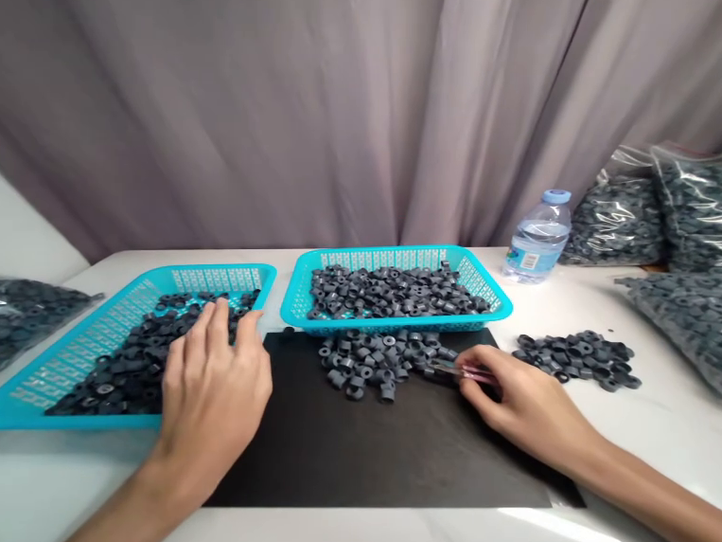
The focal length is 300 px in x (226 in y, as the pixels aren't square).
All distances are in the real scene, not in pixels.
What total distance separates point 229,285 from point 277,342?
0.507 feet

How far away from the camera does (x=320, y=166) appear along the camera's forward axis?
47.9 cm

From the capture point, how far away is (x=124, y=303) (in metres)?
0.419

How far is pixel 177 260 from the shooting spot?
24.99 inches

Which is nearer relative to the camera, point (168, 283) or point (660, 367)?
point (660, 367)

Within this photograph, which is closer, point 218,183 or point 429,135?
point 429,135

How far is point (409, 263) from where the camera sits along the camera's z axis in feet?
1.696

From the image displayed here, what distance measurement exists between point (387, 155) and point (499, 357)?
0.394 meters

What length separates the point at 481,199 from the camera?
0.536m

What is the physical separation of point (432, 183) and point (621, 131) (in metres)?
0.283

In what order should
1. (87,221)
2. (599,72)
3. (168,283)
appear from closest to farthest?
(599,72) → (168,283) → (87,221)

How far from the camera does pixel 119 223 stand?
1.914 feet

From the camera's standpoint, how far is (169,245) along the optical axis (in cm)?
63.2

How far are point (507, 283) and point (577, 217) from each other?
0.676ft

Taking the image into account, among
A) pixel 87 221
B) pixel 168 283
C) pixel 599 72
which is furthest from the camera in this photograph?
pixel 87 221

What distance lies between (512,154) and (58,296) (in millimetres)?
729

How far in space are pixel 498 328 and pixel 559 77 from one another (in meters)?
0.444

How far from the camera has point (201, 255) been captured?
63.5 cm

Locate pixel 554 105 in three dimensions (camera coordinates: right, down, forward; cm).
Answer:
(26.8, -30.2, 38.5)

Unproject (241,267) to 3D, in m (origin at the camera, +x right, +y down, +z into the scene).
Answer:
(-0.189, -0.009, 0.478)

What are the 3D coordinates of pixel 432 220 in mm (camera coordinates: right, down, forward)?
(135, -126, 556)

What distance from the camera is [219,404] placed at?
24.2 centimetres
